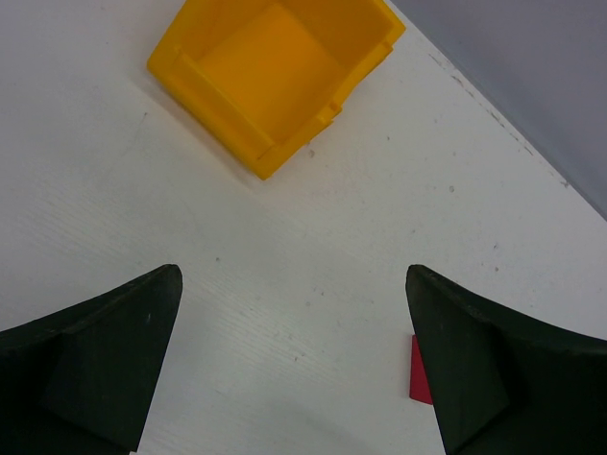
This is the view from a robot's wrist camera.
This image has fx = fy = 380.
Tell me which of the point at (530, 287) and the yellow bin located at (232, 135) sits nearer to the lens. the yellow bin located at (232, 135)
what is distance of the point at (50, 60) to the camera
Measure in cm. 26.5 centimeters
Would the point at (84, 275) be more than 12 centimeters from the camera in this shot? yes
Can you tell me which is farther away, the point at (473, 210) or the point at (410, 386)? the point at (473, 210)
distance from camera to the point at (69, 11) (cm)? 27.8 centimeters
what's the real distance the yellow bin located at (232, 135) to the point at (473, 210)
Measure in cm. 29.8 centimeters
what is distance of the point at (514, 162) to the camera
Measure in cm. 48.8 centimeters
